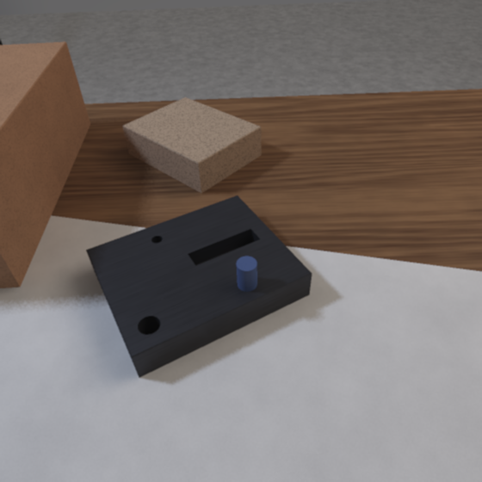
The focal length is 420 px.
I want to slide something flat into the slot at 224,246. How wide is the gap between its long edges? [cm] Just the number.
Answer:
1.3
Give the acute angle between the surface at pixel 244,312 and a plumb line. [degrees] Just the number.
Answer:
0
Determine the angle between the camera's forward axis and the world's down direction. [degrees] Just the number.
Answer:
47
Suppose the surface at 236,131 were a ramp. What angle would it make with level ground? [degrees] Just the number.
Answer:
0
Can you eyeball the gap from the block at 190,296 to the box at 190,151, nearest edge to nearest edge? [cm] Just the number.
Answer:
4.4
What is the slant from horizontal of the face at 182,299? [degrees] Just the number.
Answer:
0
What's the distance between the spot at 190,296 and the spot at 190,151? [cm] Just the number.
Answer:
15.4
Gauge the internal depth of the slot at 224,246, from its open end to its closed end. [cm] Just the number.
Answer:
1.3
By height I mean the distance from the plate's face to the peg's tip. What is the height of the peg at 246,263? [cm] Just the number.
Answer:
1.8
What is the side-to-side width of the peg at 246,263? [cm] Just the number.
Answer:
1.2
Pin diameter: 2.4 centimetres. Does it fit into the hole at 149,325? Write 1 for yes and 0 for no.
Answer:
0
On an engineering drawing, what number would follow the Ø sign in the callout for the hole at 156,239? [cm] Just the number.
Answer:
0.8
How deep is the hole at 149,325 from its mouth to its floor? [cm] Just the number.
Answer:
1.5
